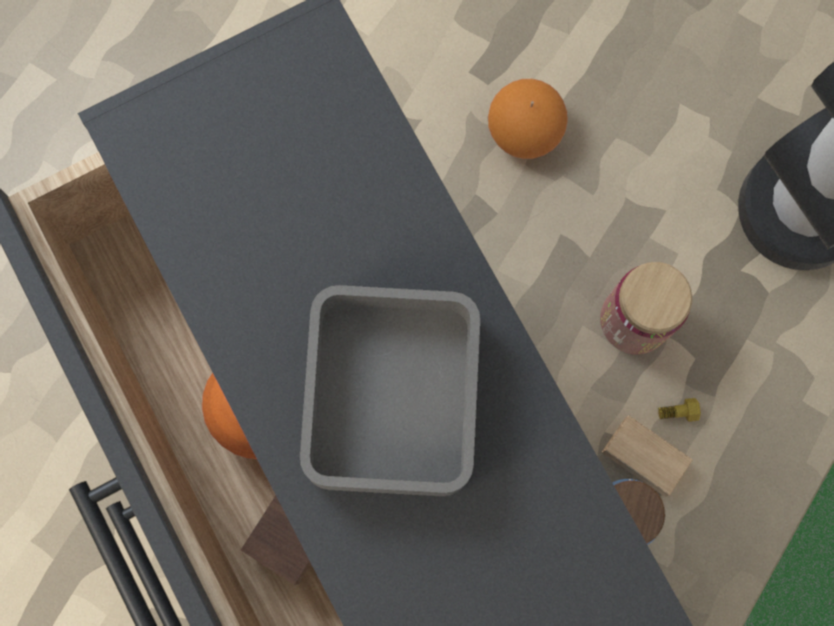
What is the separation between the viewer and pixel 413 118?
4.239 feet

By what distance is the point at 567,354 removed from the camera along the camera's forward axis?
1.25 meters

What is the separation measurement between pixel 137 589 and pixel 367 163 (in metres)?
0.27

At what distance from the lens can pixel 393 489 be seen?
2.161ft

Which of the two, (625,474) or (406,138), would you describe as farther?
(625,474)

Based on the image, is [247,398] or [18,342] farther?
[18,342]

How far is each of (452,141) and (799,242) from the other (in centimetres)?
34.1

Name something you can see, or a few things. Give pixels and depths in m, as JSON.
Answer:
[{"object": "block", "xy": [647, 456], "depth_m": 1.208}]

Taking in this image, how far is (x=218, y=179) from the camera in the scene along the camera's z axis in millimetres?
718

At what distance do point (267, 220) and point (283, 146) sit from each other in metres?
0.04

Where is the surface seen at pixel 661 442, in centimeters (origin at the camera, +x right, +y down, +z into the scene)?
(22.3, 11.7, 121.1)

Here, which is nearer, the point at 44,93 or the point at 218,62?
the point at 218,62

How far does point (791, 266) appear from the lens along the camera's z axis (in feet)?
4.12

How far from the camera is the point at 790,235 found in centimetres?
123.9

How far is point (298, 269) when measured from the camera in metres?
0.71

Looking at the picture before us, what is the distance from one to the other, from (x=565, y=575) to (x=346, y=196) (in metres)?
0.23

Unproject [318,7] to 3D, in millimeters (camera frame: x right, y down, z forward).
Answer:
(-55, -169, 738)

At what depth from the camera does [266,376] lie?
2.288ft
